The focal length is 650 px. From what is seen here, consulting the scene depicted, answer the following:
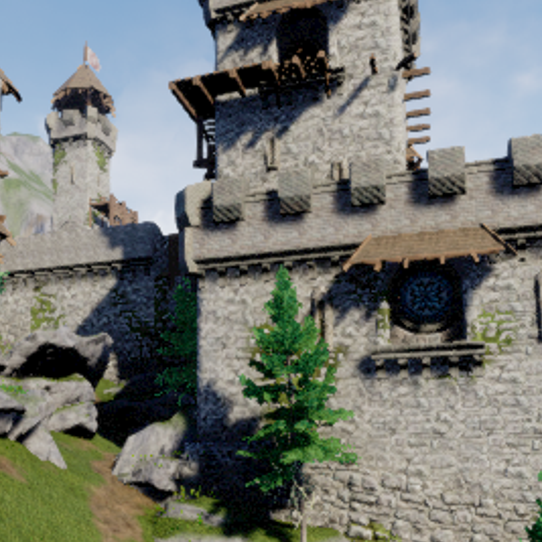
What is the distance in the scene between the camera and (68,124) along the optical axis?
7692 centimetres

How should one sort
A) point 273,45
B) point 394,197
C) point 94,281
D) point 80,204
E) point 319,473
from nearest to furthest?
point 319,473
point 394,197
point 273,45
point 94,281
point 80,204

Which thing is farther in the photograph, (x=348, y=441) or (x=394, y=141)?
(x=394, y=141)

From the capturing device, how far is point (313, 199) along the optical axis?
28.9 metres

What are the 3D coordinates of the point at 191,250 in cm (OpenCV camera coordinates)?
(-368, -83, 2958)

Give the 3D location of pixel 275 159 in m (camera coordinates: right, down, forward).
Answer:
(0.02, -5.75, 36.00)

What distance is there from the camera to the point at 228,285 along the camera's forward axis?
2923 centimetres

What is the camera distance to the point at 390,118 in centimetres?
3521

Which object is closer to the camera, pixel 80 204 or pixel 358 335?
pixel 358 335

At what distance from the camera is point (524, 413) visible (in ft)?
82.5

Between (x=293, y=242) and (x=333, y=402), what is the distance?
277 inches

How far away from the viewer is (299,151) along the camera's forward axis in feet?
118

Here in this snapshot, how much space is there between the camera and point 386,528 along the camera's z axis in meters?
24.4

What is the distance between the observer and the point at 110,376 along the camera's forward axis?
43.5 metres

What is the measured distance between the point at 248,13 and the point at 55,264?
21.5 metres

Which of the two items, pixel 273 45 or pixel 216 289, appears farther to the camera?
pixel 273 45

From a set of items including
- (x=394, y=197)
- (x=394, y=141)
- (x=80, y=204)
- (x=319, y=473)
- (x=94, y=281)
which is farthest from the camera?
(x=80, y=204)

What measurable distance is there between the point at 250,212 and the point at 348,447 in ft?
36.1

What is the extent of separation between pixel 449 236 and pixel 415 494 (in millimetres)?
10093

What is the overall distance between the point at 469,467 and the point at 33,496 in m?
16.2

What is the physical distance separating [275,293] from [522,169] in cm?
1038

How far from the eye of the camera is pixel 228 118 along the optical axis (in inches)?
1478

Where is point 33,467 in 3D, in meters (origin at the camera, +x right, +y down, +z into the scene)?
(-8.84, 7.31, 22.55)
